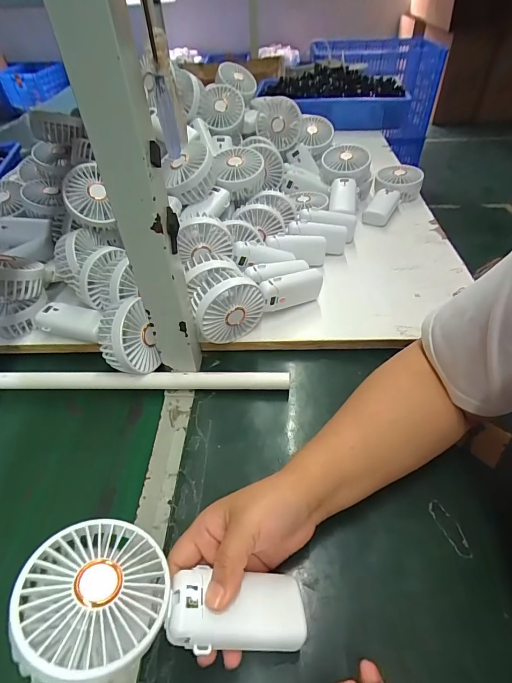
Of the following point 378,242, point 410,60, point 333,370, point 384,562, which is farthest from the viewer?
point 410,60

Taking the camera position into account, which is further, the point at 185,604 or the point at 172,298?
the point at 172,298

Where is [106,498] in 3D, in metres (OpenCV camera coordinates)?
(-0.154, 0.162, 0.388)

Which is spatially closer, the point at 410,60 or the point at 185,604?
the point at 185,604

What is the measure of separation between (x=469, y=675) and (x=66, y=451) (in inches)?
15.85

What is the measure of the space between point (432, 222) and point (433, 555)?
1.821ft

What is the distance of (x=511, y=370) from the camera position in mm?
291

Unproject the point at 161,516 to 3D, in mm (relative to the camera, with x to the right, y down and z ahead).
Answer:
(-90, 166, 356)

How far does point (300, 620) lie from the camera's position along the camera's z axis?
10.27 inches

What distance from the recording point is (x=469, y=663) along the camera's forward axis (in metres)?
0.276

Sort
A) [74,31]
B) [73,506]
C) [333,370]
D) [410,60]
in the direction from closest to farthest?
1. [74,31]
2. [73,506]
3. [333,370]
4. [410,60]

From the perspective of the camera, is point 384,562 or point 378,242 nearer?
point 384,562

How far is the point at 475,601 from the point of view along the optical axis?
302mm

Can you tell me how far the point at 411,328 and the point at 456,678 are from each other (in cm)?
33.8

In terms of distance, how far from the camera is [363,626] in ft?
0.963

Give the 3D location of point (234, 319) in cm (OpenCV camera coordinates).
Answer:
(-2.6, -2.7, 44.8)

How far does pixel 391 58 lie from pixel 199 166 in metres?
2.093

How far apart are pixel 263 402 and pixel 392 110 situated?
1.042 m

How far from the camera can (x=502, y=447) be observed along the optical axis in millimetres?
390

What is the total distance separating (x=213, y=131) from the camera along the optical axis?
2.270 ft

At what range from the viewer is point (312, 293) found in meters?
0.514

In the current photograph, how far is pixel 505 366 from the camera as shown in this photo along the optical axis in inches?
11.53

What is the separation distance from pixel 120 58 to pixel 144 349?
0.912ft
